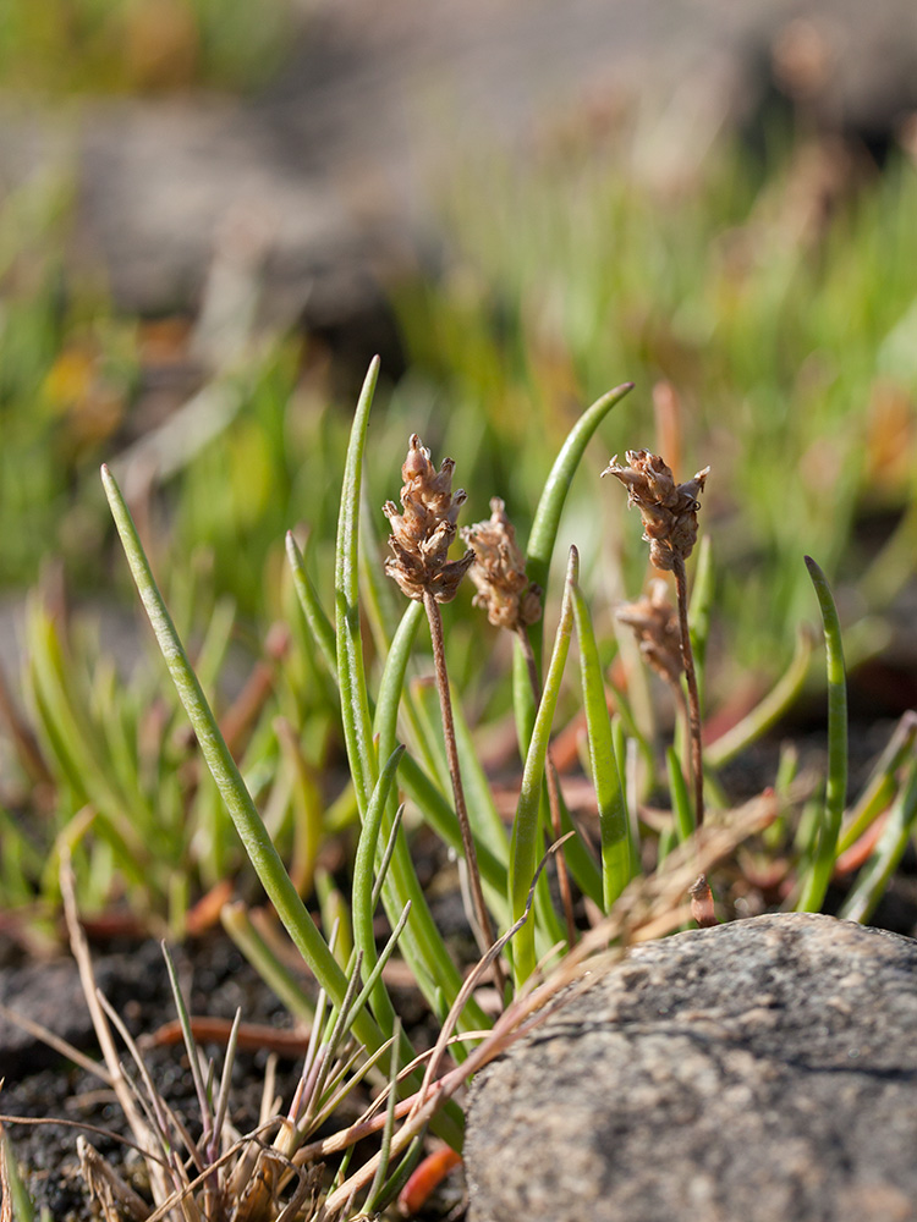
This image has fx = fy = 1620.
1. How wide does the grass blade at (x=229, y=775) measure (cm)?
About 0.2 cm
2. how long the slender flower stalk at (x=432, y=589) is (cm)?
About 4.6 cm
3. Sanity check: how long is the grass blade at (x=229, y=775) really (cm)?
About 5.5 cm
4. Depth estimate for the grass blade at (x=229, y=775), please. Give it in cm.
About 13.8 cm
